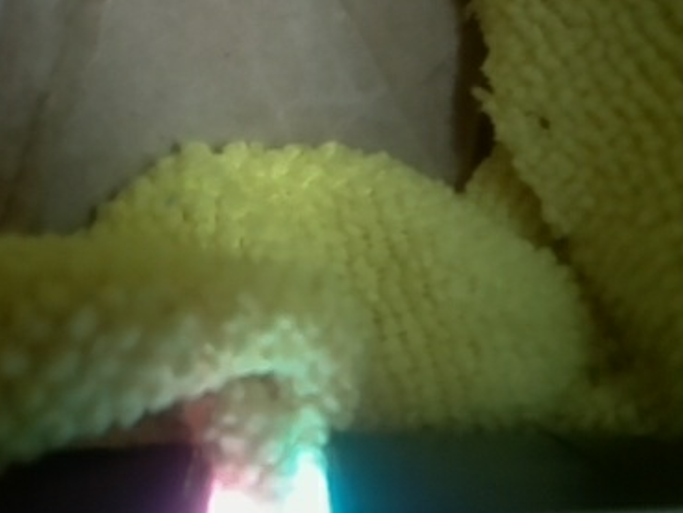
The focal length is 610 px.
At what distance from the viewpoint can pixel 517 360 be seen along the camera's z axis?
0.199ft

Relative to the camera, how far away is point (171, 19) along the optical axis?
59 millimetres

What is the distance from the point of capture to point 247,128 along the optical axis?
0.06 metres

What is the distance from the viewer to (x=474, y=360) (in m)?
0.06

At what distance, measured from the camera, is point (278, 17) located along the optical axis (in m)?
0.06
